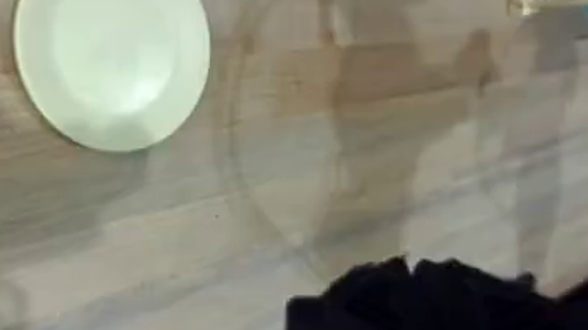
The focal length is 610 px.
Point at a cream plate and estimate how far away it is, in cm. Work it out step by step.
Position in the image: (112, 32)
Endpoints: (15, 43), (209, 43)
Size in the image = 209 - 15 = 194 px
Actual size ≈ 11.2 cm
Depth = focal length · actual size / size in the image = 610 · 11.2 / 194 = 35.2 cm
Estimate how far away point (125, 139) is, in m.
0.35
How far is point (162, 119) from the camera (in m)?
0.36
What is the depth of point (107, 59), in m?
0.34
